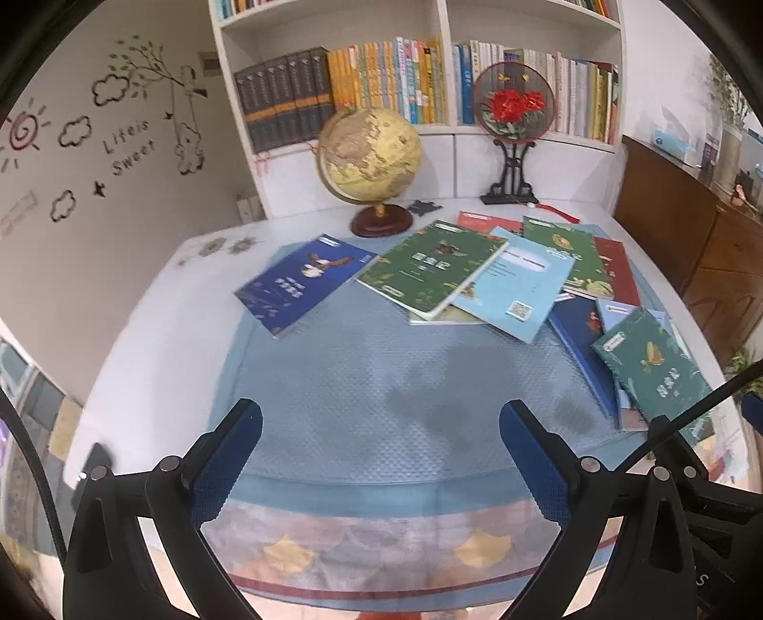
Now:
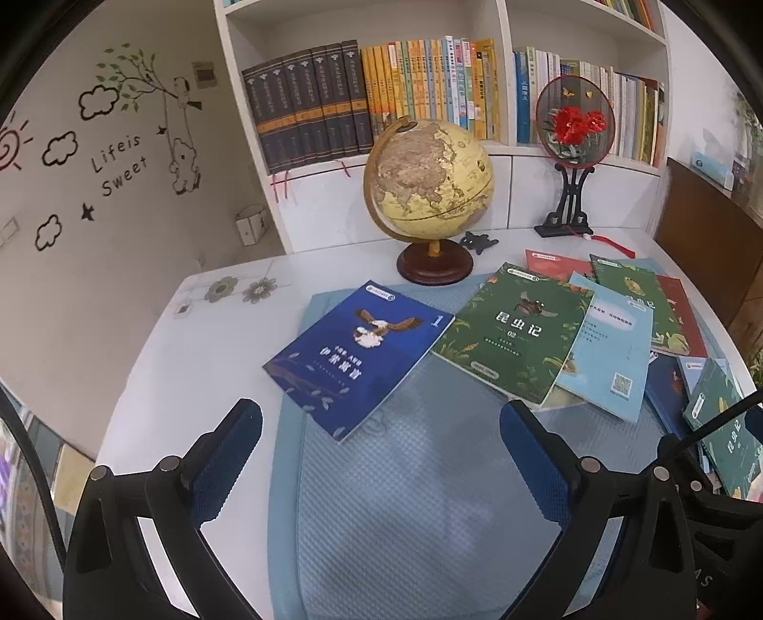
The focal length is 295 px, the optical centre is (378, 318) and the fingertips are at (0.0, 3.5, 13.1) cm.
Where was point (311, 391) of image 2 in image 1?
[264, 306]
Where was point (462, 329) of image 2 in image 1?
[383, 264]
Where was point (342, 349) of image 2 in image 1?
[292, 279]
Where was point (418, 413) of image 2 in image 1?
[335, 319]
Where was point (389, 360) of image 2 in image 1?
[324, 285]
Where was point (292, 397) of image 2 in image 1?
[250, 310]
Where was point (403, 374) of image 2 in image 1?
[328, 293]
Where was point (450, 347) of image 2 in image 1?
[370, 276]
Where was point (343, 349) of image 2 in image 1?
[292, 279]
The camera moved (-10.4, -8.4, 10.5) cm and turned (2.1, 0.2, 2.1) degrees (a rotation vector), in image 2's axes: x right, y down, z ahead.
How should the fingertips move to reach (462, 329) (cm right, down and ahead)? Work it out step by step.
Match in image 1: (383, 264)
Lens distortion: small
With the camera's turn undone = (383, 264) rotated by (-2.1, -0.2, -2.1) degrees = (380, 275)
Shift in x = 380 − 462 = -82 px
Pixels from centre = 380 − 378 = 2 px
Depth = (focal length × move right − pixels from centre × move ahead) ÷ shift = (295 × (-10.4) − 2 × 10.5) ÷ (-82) = (-3068 − 21) ÷ (-82) = -3089 ÷ (-82) = 37.7 cm
Right of the camera ≈ 11.1 cm
Down from the camera ≈ 1.5 cm
From the fingertips = (right, down, depth) − fingertips = (11.1, 1.5, 37.7) − (0.0, 3.5, 13.1) = (11.1, -2.0, 24.6) cm
Between the fingers? no
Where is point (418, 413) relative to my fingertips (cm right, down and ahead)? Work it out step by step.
Match in image 1: (335, 319)
Lens distortion: small
With the camera's turn undone = (335, 319) rotated by (-2.1, -0.2, -2.1) degrees = (334, 331)
Shift in x = 334 − 418 = -84 px
Pixels from centre = 334 − 378 = -44 px
Depth = (focal length × move right − pixels from centre × move ahead) ÷ shift = (295 × (-10.4) − (-44) × 10.5) ÷ (-84) = (-3068 − (-462)) ÷ (-84) = -2606 ÷ (-84) = 31.0 cm
Right of the camera ≈ 4.4 cm
Down from the camera ≈ 10.4 cm
From the fingertips = (right, down, depth) − fingertips = (4.4, 10.4, 31.0) − (0.0, 3.5, 13.1) = (4.4, 6.9, 17.9) cm
Between the fingers? no
